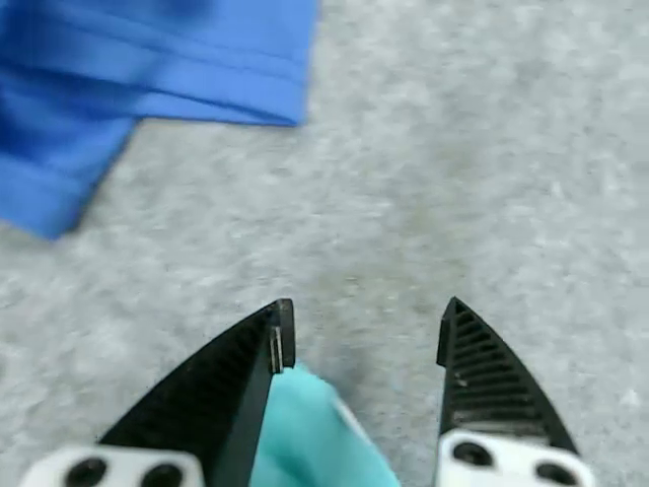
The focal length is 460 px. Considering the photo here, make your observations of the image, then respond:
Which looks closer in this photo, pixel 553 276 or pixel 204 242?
pixel 204 242

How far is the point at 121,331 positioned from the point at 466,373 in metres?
0.110

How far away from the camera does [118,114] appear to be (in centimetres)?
14.6

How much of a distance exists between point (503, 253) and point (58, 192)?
167 mm

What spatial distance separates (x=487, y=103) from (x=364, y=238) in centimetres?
7.2

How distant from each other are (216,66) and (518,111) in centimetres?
11.9

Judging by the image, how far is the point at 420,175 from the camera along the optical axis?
176 millimetres

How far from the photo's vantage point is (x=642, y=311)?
8.95 inches

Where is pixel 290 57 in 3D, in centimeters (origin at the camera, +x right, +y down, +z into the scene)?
(-0.7, -6.1, 15.7)

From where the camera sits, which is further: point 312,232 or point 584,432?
point 584,432

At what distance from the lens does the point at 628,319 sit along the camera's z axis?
0.738ft

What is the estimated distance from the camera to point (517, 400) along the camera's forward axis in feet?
0.291

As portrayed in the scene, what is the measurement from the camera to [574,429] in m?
0.228

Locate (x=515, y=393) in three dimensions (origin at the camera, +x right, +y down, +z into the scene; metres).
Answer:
(0.040, 0.030, 0.090)

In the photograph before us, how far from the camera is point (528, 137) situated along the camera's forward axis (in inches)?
7.41

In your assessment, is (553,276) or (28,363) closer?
(28,363)

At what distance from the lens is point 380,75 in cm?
16.5

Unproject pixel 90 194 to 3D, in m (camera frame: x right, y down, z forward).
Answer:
(-0.069, -0.014, 0.144)

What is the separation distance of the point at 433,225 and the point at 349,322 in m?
0.050

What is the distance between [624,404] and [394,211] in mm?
172

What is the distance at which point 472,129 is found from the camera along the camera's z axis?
0.589ft
